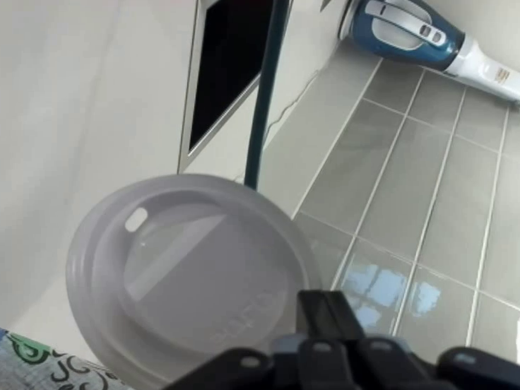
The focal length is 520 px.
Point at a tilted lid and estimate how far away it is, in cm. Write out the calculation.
Position in the image: (195, 282)
Edge pixels: (72, 314), (298, 228)
Span in the image = √((298 − 72)² + (314 − 228)²) = 242 px
Real span ≈ 8.8 cm
Distance from the camera = focal length × real span / span in the image = 520 × 8.8 / 242 = 18.9 cm
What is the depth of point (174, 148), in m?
0.49
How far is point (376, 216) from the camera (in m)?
0.85
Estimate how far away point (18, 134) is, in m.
0.27
